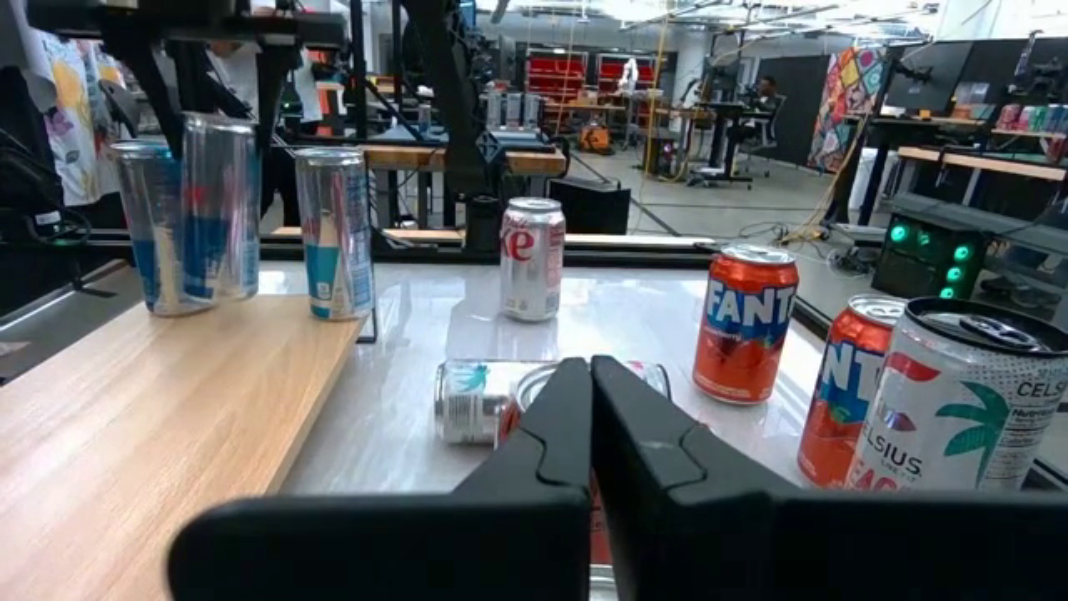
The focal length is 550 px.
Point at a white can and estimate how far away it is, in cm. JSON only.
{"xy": [973, 381], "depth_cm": 19.8}
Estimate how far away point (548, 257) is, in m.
0.552
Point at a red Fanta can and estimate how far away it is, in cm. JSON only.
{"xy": [755, 269], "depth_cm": 41.0}
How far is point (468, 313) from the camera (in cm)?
60.6
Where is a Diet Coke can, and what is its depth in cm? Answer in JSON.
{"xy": [531, 226], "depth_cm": 53.8}
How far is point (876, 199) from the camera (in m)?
3.760
